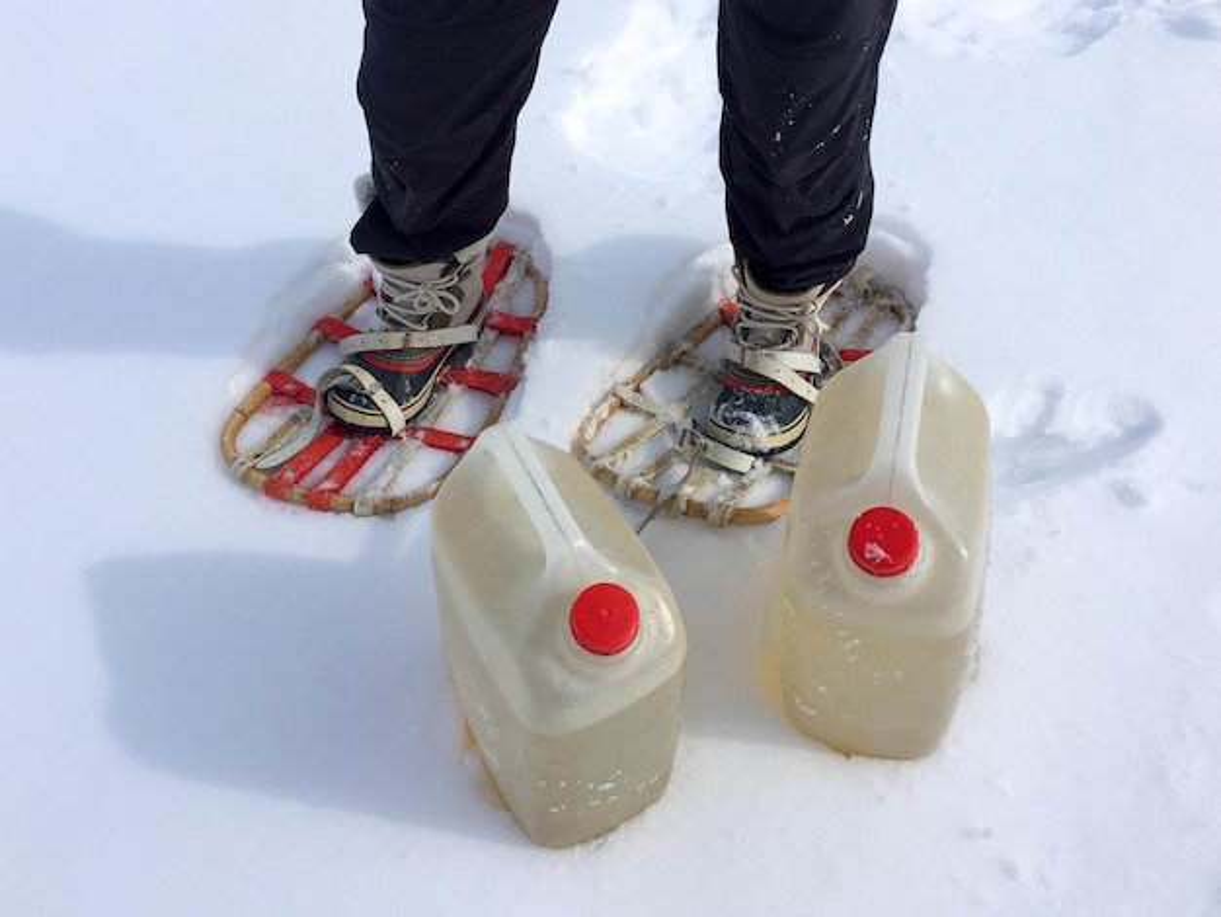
### how wide would u say the plastic jerrycan at pixel (886, 555) is
Use m. Roughly is fine. Just the number.
0.2

### Which of the two, the white strap at pixel (408, 340) or the plastic jerrycan at pixel (886, 555), is further from the camera?
white strap

### The hiking boot at pixel (408, 340), length end to end? Use m. Roughly is fine. Just the number.
0.3

### Looking at the hiking boot at pixel (408, 340), how wide is it? Use m. Roughly is fine. Just the number.
0.1

### From the camera, how far is the wooden snowshoe frame at pixel (673, 424)? Use m. Roughly is fine. Just the number.
2.1

### Tell me if the red cap at pixel (605, 619) is wider than 0.1m. Reply YES or NO.
NO

### how long is the thing, the plastic jerrycan at pixel (886, 555)
Use m. Roughly is fine. Just the number.
0.4

